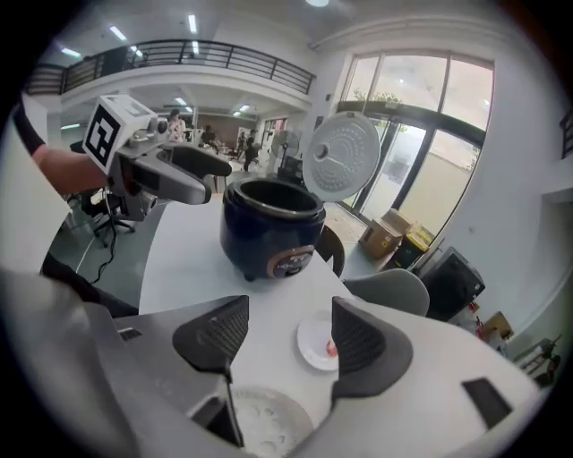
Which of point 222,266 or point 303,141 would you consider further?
point 303,141

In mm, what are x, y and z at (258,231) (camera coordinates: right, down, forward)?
(-62, -3, 266)

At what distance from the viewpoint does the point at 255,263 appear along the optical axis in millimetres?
298

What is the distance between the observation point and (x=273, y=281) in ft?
1.32

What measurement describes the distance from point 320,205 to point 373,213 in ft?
10.43

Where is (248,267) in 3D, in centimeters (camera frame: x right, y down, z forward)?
(-9.7, 8.0, 30.7)

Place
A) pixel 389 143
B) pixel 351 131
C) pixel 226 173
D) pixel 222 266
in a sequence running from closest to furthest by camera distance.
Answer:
pixel 226 173, pixel 351 131, pixel 222 266, pixel 389 143

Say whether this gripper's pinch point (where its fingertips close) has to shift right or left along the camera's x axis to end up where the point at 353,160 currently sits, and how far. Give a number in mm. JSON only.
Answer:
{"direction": "right", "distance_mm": 171}

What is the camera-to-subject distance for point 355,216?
325.0 centimetres

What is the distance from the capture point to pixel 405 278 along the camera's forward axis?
549 mm

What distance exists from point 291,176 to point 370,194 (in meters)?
2.75

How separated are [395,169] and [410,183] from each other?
0.46m

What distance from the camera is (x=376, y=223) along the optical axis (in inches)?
78.36

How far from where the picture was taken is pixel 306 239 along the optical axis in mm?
306

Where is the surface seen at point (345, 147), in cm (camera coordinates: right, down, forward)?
(15.3, -23.7, 32.5)

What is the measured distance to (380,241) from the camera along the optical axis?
6.369 feet

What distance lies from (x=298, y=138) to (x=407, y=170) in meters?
3.76

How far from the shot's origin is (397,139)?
209.2cm

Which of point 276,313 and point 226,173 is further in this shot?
point 276,313

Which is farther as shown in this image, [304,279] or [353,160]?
[304,279]

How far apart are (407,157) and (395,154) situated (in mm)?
291

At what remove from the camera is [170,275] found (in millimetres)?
304

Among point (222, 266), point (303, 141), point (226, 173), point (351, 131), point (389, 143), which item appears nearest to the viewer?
point (226, 173)

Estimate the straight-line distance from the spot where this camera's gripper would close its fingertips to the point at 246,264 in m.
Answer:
0.22

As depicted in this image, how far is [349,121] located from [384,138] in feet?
11.08

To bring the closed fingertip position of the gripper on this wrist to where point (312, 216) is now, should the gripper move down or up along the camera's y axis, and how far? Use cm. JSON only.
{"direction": "up", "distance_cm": 9.0}

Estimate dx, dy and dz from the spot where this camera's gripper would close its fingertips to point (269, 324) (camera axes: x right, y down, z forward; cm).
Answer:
(-4.1, 17.2, 19.0)
